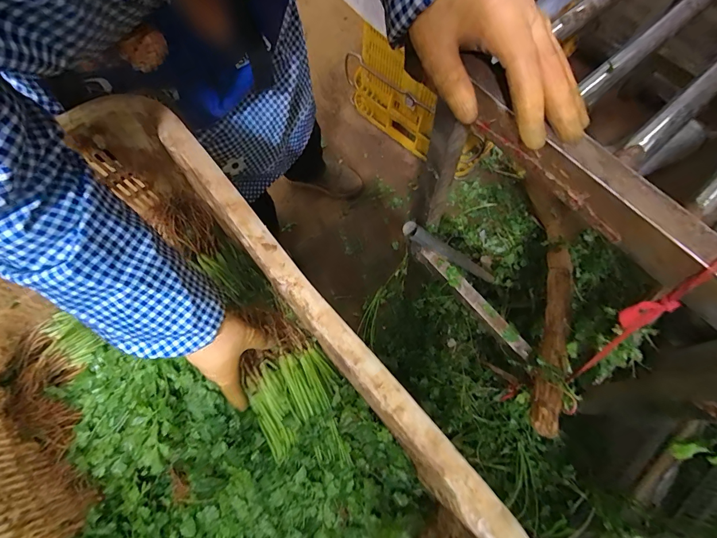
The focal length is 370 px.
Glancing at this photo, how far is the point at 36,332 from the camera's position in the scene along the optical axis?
0.564 metres

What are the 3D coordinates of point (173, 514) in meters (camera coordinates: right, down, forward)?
(-0.252, 0.334, 0.502)

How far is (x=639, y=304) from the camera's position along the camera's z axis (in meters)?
0.300

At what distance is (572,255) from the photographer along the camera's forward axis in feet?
3.131

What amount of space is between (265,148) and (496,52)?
480 mm

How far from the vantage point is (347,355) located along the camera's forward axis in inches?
12.85

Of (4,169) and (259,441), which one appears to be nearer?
(4,169)

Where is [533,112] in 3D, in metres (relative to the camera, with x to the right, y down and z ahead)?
(0.120, -0.107, 0.253)

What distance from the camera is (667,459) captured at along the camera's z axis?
0.625 metres

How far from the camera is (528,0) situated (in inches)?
9.54

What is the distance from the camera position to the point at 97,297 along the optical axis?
0.335 metres

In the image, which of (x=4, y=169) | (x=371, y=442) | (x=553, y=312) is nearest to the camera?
(x=4, y=169)

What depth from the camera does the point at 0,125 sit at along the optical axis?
23.3 cm

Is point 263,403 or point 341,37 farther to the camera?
point 341,37

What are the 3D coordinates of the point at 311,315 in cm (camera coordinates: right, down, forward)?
(-4.3, 4.3, 33.8)

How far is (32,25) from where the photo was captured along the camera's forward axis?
0.204 meters

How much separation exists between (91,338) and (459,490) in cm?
57.2

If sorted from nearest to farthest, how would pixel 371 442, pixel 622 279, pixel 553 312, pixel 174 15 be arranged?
1. pixel 174 15
2. pixel 371 442
3. pixel 553 312
4. pixel 622 279

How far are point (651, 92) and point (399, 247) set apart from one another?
0.920 m

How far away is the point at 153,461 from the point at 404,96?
3.364 feet

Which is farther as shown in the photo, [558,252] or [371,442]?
[558,252]

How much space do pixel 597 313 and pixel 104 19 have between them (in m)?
1.173

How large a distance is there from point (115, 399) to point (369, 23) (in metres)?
1.004
